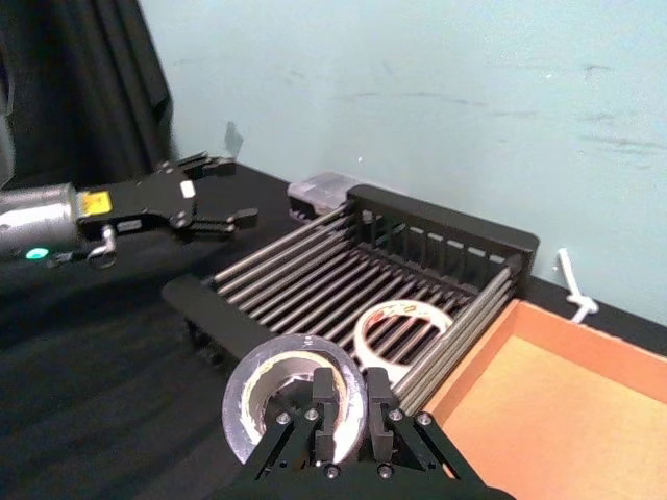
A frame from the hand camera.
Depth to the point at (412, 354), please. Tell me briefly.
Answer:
The distance from the camera to the point at (412, 354) is 0.37 meters.
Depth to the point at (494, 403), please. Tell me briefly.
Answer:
The distance from the camera to the point at (494, 403) is 0.32 meters.
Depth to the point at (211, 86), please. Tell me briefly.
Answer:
The distance from the camera to the point at (211, 86) is 0.82 meters.
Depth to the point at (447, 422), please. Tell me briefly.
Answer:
The distance from the camera to the point at (447, 422) is 0.31 meters.
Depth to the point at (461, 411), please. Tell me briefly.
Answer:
The distance from the camera to the point at (461, 411) is 0.32 meters.
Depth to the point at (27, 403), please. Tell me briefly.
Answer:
The distance from the camera to the point at (27, 403) is 0.36 meters.
